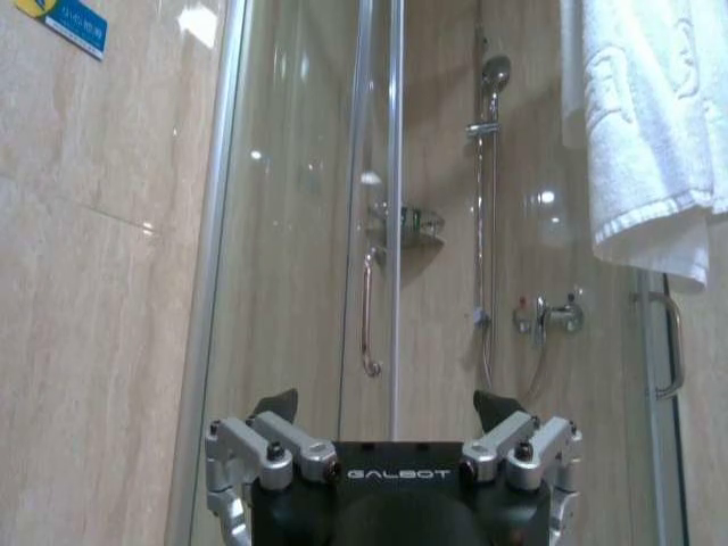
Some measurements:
Compared with the white hanging towel at (648, 126), pixel (132, 340) is farther from the lens by 18.1 centimeters.
Compared with pixel (357, 170), pixel (421, 312) is farther from the lens by 79.4 centimeters.
Compared with pixel (647, 156), pixel (415, 24) is farther from the lens by 114.4 centimeters.
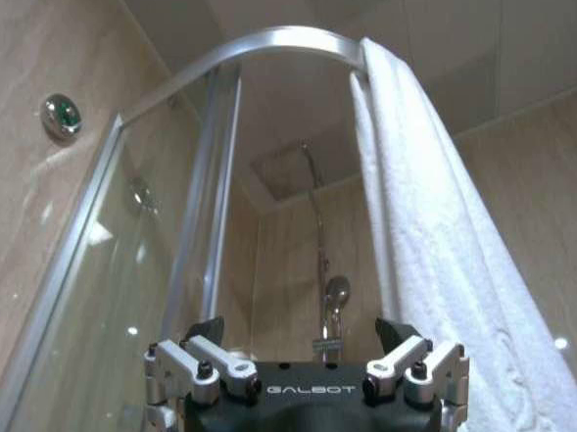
Compared with the curved shower rail at (261, 45), pixel (362, 324) is farther from the lens by 41.0 centimeters.
Compared with pixel (8, 28), pixel (286, 280) is farther from the lens by 71.2 centimeters.
Compared with pixel (482, 339), the white towel at (428, 226) is farther from the lens by 10.2 centimeters.
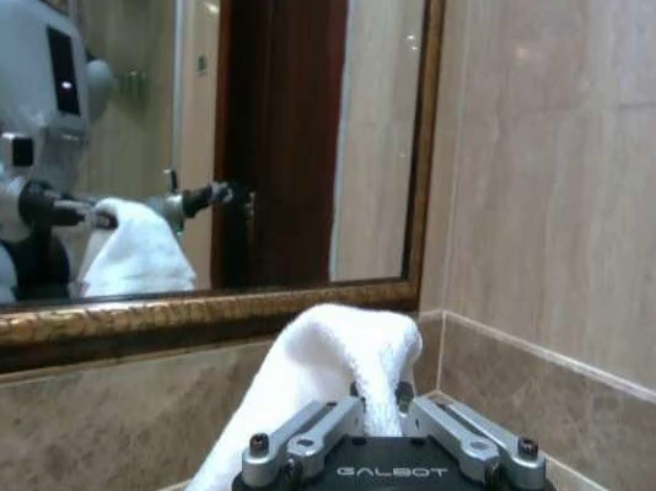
Compared with pixel (639, 10), pixel (442, 183) is farther from the lens by 21.9 centimeters.
